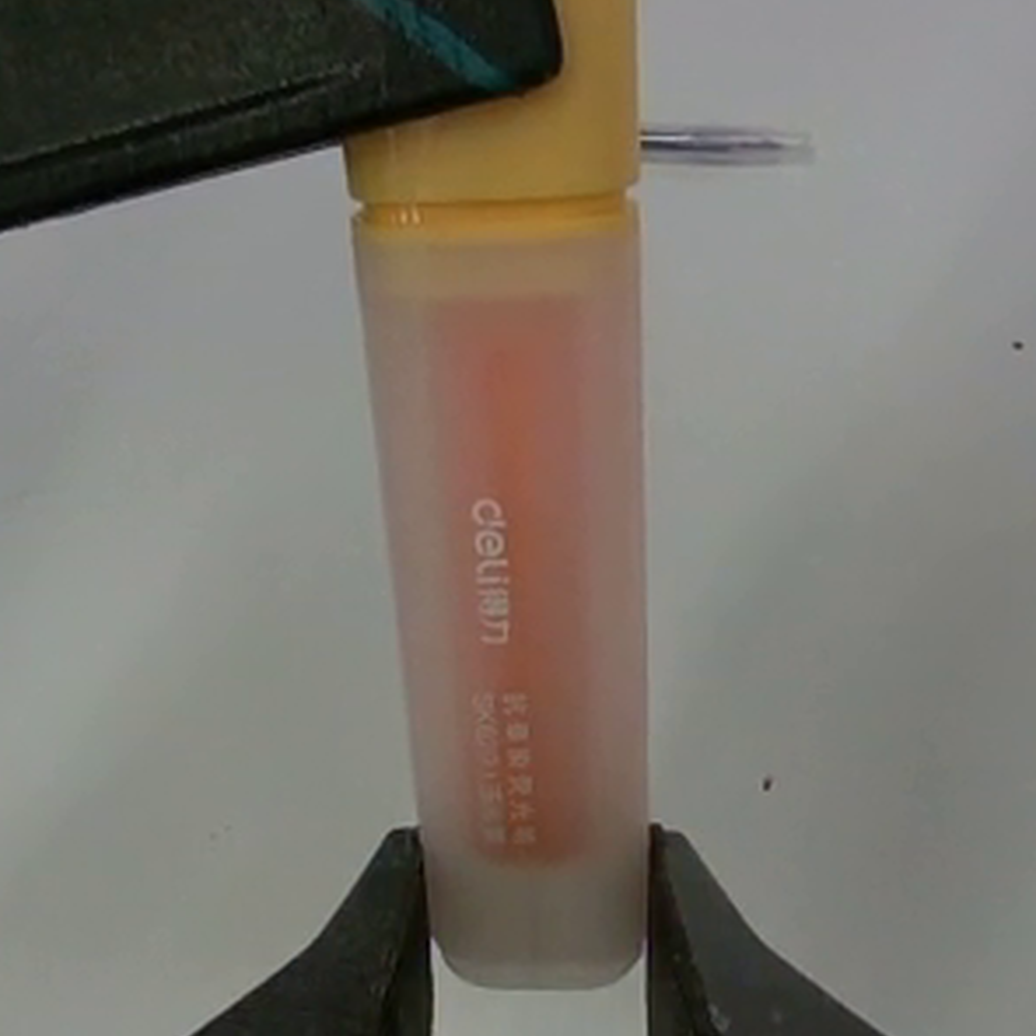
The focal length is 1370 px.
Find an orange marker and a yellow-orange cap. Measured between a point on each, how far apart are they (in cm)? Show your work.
Orange marker: at (498, 239), depth ≈ 10.4 cm
Yellow-orange cap: at (568, 138), depth ≈ 10.1 cm
Offset in the image plane ≈ 0.8 cm
Depth offset = 10.4 - 10.1 = 0.3 cm
Total distance = sqrt(offset in the image plane^2 + depth offset^2) = sqrt(0.8^2 + 0.3^2) = 0.9 cm
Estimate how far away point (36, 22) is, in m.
0.093
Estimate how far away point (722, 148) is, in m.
0.411
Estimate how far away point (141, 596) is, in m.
0.402
